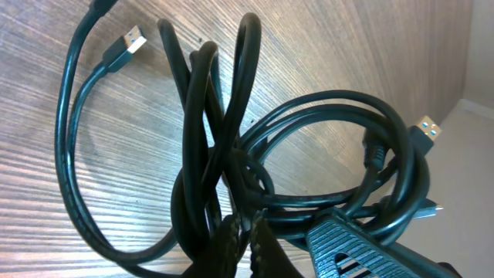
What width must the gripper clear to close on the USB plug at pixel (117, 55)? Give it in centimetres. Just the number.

1.5

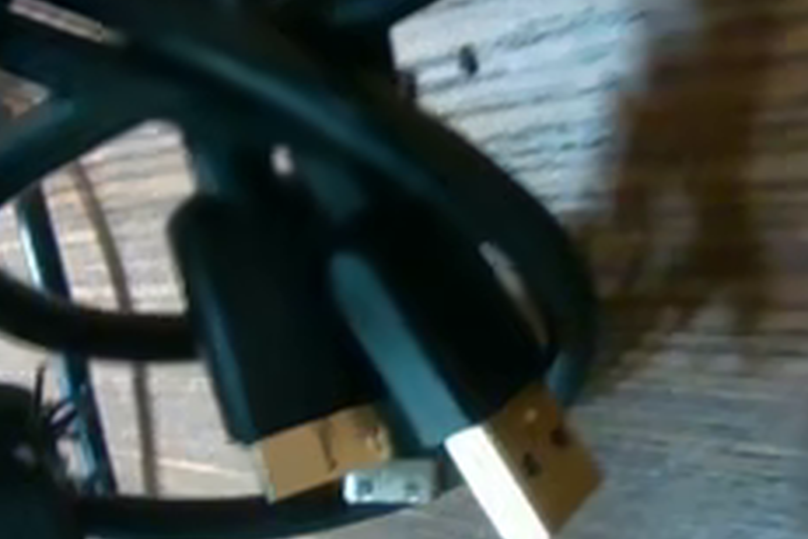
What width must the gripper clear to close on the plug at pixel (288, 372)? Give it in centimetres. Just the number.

1.1

